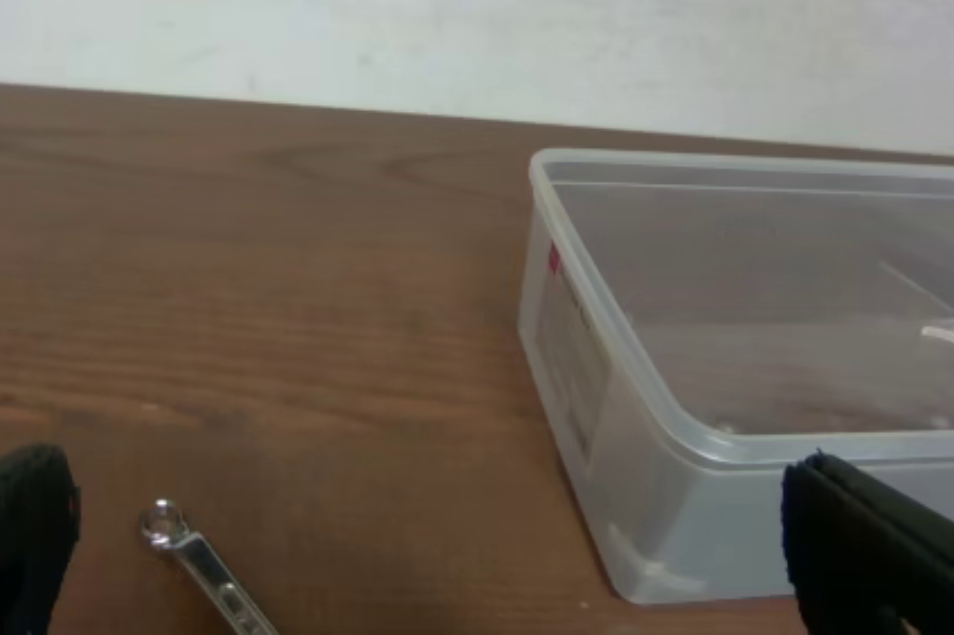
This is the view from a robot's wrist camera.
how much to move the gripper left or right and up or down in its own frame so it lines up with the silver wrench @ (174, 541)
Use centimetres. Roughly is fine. 9 centimeters to the left; 14 centimeters down
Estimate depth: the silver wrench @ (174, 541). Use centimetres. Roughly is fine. 26 centimeters
